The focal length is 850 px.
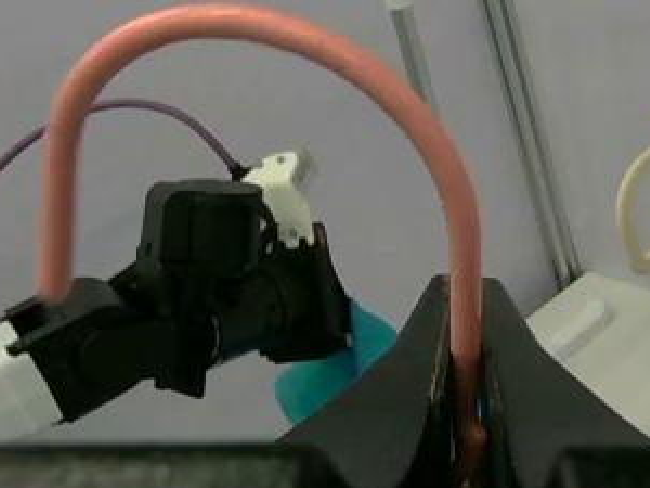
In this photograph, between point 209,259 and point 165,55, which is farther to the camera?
point 165,55

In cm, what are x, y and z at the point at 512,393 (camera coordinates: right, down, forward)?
(2.0, 1.6, 9.1)

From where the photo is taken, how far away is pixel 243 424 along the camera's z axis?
3.263 feet

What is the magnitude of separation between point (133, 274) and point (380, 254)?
0.524 metres

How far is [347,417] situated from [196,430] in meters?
0.908

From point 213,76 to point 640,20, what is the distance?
0.455m

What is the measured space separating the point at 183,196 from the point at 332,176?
0.459m

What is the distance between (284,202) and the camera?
62.7cm

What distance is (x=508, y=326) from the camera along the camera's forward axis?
0.115 meters

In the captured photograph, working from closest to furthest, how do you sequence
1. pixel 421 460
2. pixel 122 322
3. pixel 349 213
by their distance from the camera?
1. pixel 421 460
2. pixel 122 322
3. pixel 349 213

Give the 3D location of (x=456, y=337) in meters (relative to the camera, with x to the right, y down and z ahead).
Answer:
(0.018, 0.013, 0.115)

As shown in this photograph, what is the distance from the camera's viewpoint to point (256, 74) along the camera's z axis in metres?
0.905

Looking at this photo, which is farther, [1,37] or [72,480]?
[1,37]

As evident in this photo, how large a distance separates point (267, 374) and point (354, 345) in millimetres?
341

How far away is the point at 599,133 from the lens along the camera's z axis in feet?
3.308

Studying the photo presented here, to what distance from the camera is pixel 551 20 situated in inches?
38.52

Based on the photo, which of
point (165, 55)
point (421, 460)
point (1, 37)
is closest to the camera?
point (421, 460)

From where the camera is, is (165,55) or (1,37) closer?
(1,37)

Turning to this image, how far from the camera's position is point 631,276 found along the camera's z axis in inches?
43.19

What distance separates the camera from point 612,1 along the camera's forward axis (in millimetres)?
882

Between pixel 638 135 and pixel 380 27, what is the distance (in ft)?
1.075

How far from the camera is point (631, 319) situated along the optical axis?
1.041 m

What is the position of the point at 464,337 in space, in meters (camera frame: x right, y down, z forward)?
(0.019, 0.013, 0.115)
